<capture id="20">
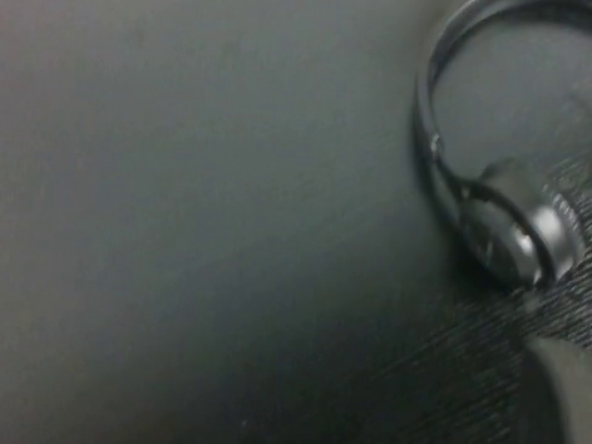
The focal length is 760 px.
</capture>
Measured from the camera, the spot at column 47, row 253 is 46 centimetres away.
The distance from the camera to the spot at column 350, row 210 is 42 centimetres.
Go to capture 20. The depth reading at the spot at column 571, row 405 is 10 centimetres.
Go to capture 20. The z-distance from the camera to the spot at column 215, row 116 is 47 centimetres.
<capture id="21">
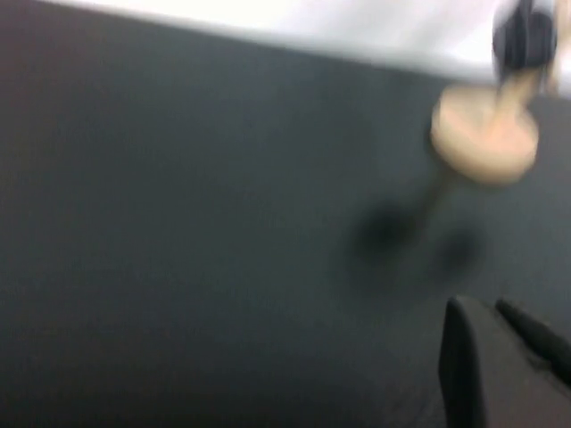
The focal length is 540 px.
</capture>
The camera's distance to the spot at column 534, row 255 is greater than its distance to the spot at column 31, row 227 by 9 centimetres.
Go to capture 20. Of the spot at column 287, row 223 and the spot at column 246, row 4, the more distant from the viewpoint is the spot at column 246, row 4.
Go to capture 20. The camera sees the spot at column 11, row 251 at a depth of 46 centimetres.
